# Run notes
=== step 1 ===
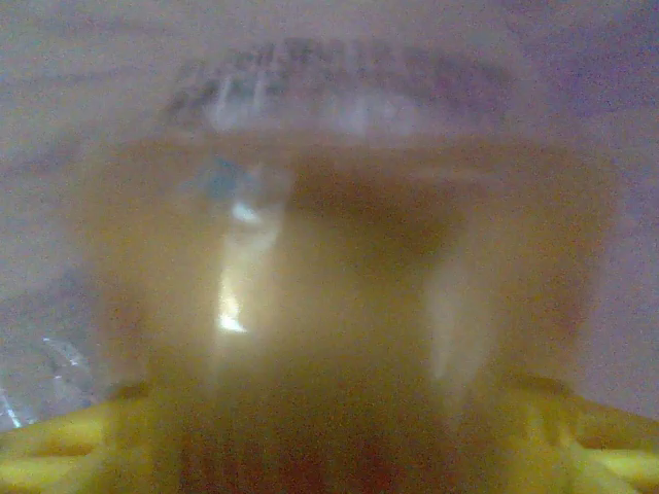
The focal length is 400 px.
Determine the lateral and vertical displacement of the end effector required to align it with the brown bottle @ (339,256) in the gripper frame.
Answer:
Right 0.2 centimetres / up 1.2 centimetres
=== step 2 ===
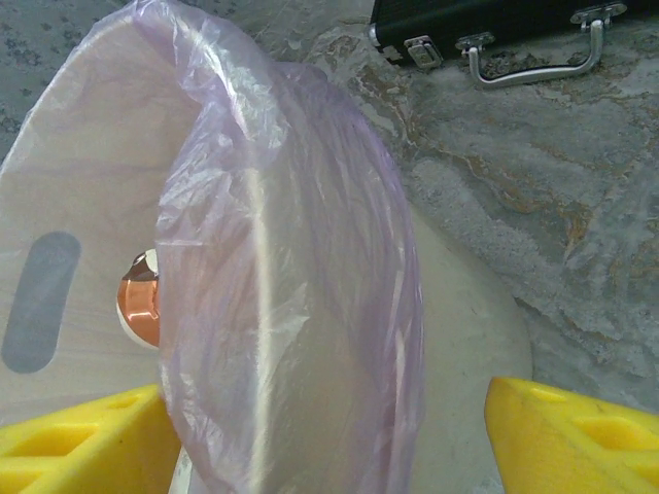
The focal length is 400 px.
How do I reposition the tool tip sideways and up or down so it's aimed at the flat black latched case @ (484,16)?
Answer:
Right 13.0 centimetres / up 10.5 centimetres
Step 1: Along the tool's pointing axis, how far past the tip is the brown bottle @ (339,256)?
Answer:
Around 4.9 centimetres
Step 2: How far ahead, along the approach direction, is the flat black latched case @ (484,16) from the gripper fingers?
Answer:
Around 31.8 centimetres
